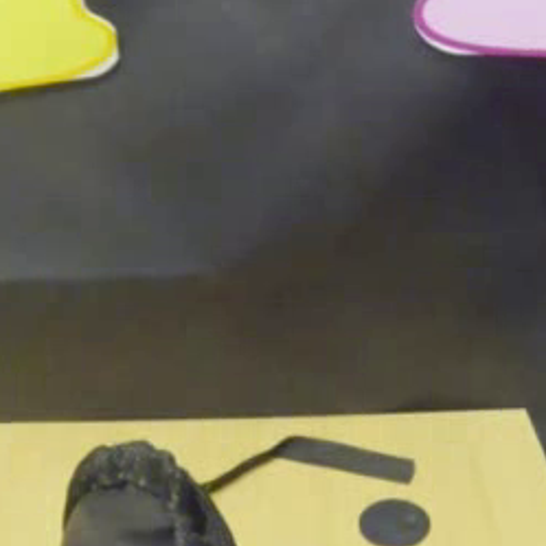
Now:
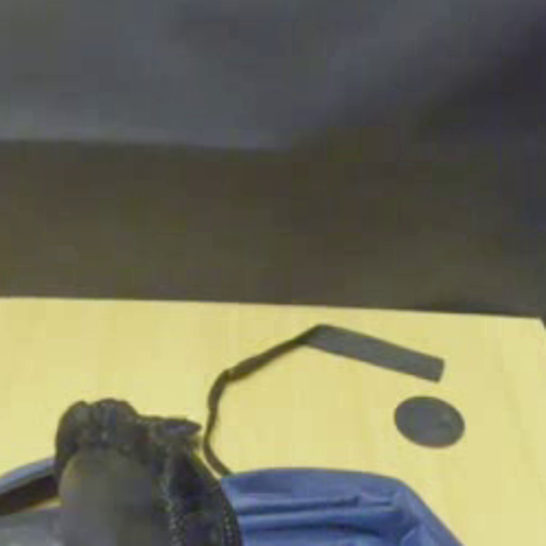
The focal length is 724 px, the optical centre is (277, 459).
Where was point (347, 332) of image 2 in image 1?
[318, 440]
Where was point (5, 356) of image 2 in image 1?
[9, 473]
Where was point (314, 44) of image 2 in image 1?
[234, 166]
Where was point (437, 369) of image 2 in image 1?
[407, 470]
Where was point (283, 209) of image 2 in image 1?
[242, 324]
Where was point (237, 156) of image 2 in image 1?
[187, 279]
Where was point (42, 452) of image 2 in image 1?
out of view
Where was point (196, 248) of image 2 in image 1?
[171, 366]
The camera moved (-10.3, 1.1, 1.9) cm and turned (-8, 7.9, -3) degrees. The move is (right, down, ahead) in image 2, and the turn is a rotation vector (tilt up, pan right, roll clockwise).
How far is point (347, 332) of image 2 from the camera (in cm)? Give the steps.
Match in image 1: (318, 440)
Lens distortion: too large to triangulate
Estimated depth ≈ 60.9 cm
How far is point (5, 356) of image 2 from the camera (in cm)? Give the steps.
Match in image 1: (9, 473)
Lens distortion: too large to triangulate
Estimated depth ≈ 57.3 cm
